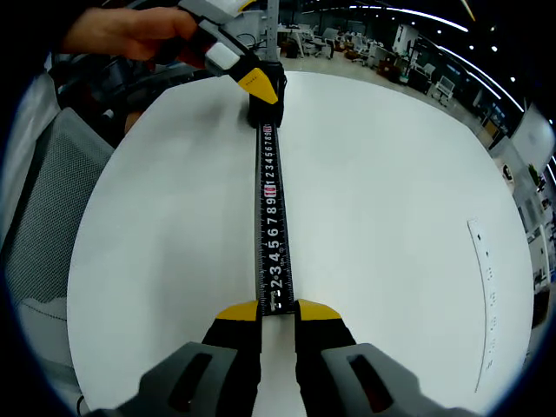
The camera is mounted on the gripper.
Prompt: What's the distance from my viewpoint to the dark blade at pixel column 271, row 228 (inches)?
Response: Around 5.5 inches.

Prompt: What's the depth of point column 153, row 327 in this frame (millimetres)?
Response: Somewhere near 107 millimetres.

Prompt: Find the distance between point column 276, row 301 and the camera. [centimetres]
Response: I'd estimate 11.1 centimetres.

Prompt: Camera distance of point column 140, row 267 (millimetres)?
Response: Somewhere near 132 millimetres.

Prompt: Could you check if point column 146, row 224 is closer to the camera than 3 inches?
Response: Nope

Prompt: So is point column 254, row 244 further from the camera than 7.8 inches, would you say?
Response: Nope

